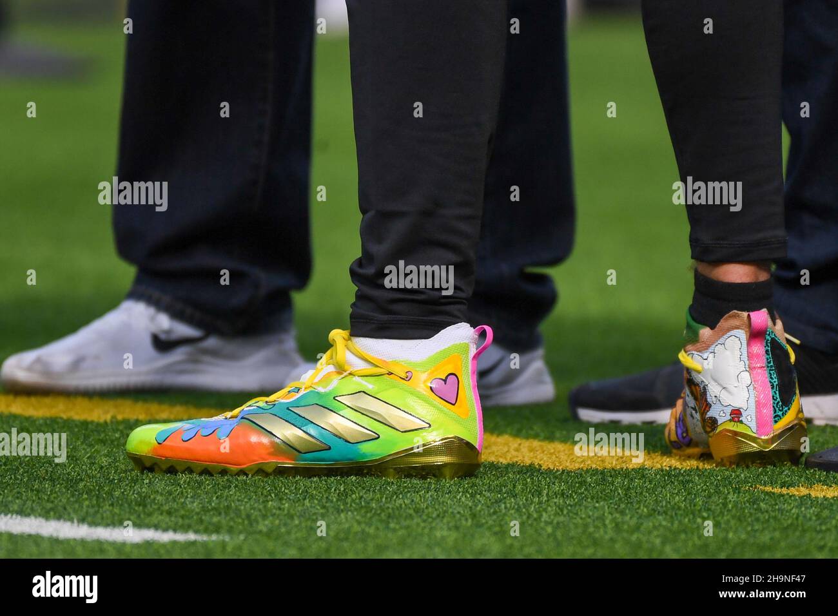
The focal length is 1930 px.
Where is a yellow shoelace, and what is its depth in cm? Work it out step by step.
Location: (335, 361)
Opposite edges: (221, 415), (404, 366)
Apparent size = √((404 - 221)² + (415 - 366)²) = 189 px
Physical size ≈ 16.2 cm
Distance from the camera = focal length · physical size / apparent size = 1930 · 16.2 / 189 = 165.4 cm
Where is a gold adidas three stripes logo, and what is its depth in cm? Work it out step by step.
Location: (338, 421)
Opposite edges: (243, 418), (427, 421)
Apparent size = √((427 - 243)² + (421 - 418)²) = 184 px
Physical size ≈ 15.5 cm
Distance from the camera = focal length · physical size / apparent size = 1930 · 15.5 / 184 = 162.6 cm
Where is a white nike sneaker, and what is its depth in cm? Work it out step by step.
Location: (514, 378)
Opposite edges: (477, 372), (555, 386)
Apparent size = √((555 - 477)² + (386 - 372)²) = 79 px
Physical size ≈ 8.8 cm
Distance from the camera = focal length · physical size / apparent size = 1930 · 8.8 / 79 = 215.0 cm
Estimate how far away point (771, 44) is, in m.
1.652
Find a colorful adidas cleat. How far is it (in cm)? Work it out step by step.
Location: (342, 417)
Opposite edges: (128, 457), (475, 392)
Apparent size = √((475 - 128)² + (457 - 392)²) = 353 px
Physical size ≈ 29.9 cm
Distance from the camera = focal length · physical size / apparent size = 1930 · 29.9 / 353 = 163.5 cm
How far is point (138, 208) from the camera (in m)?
2.235
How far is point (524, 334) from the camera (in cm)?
219.7
